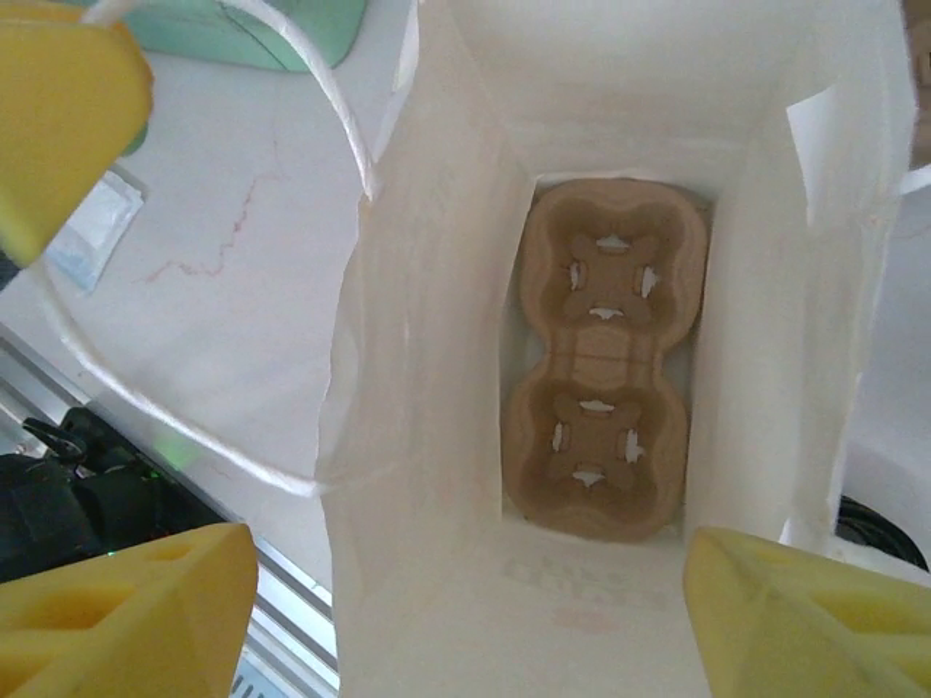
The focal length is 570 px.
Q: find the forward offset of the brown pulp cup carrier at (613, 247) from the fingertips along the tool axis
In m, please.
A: 0.295 m.
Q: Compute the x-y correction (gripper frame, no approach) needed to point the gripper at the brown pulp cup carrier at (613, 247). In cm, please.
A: 9.4 cm to the right, then 3.6 cm down.
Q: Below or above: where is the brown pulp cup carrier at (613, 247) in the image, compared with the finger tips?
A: Above.
